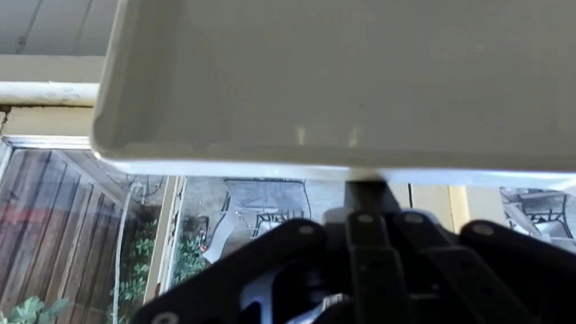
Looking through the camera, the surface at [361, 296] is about 9 cm away.
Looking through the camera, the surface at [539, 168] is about 12 cm away.
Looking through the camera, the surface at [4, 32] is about 60 cm away.
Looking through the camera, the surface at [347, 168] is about 13 cm away.
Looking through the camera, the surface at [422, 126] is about 14 cm away.
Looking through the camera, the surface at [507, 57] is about 14 cm away.
